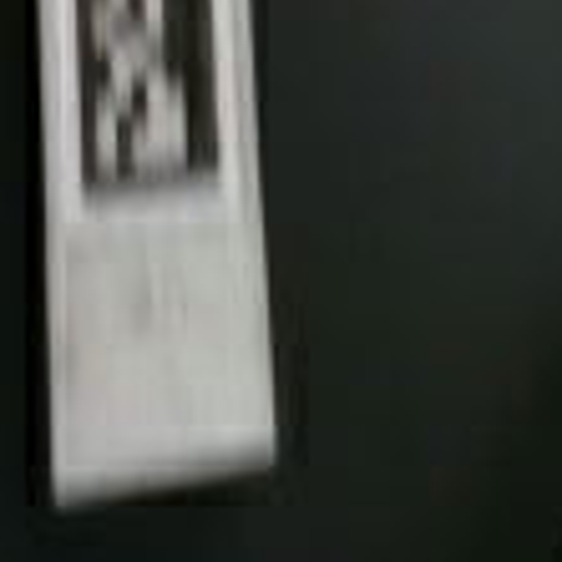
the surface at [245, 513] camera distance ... 0.14 m
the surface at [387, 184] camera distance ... 0.15 m
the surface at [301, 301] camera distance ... 0.14 m
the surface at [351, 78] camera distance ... 0.15 m
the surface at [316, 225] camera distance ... 0.15 m
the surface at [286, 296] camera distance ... 0.14 m
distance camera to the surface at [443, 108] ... 0.15 m
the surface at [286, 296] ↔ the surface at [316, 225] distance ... 0.01 m
